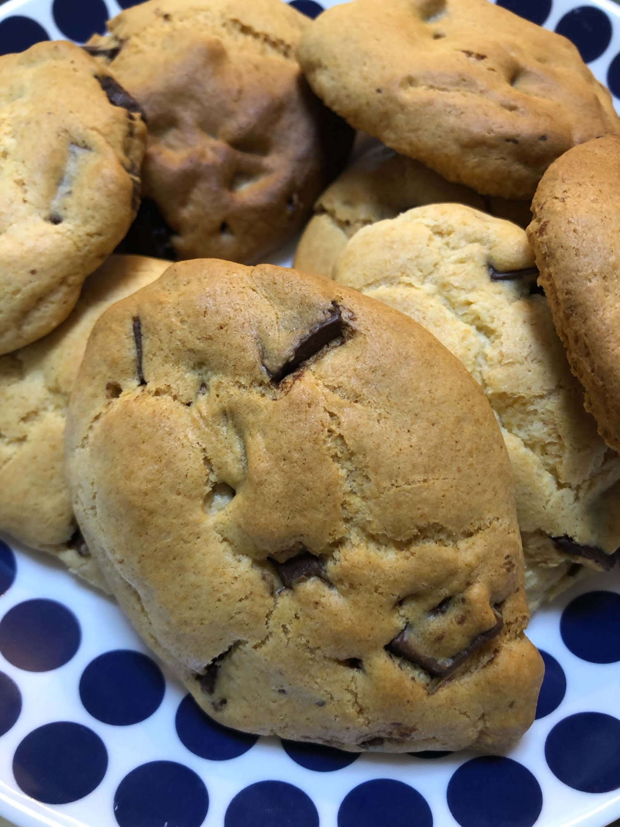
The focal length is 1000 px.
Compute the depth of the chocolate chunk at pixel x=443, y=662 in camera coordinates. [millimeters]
157
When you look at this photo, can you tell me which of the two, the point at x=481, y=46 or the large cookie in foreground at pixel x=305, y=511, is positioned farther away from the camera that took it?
point at x=481, y=46
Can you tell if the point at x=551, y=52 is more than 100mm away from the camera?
Yes
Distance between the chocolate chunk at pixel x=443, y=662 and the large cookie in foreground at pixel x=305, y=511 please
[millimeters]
33
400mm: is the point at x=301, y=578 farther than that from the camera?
No
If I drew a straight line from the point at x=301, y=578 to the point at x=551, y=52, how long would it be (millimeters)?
121
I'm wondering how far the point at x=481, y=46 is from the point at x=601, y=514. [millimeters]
91
